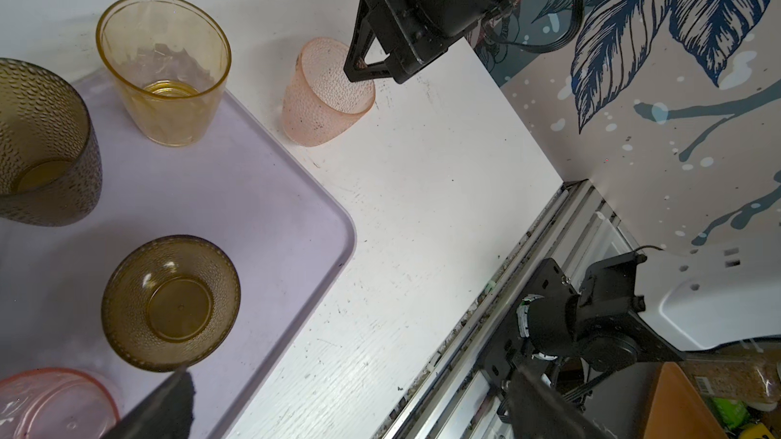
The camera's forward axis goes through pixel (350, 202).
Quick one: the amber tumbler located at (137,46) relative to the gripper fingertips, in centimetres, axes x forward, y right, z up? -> 16.5, -16.8, 16.3
